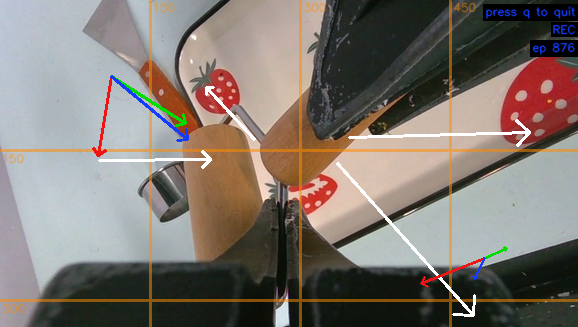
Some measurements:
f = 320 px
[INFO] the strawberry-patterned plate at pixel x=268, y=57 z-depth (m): 0.320
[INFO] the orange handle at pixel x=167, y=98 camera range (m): 0.351
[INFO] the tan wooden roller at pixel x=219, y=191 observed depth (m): 0.160
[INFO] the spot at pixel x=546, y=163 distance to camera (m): 0.238
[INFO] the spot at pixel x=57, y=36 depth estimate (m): 0.440
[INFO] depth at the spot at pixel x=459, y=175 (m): 0.257
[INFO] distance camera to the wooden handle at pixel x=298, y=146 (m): 0.121
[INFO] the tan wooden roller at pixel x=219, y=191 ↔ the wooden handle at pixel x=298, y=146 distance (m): 0.058
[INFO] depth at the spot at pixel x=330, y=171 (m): 0.294
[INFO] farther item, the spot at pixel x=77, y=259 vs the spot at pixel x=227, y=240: spot at pixel x=77, y=259
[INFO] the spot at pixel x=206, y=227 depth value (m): 0.154
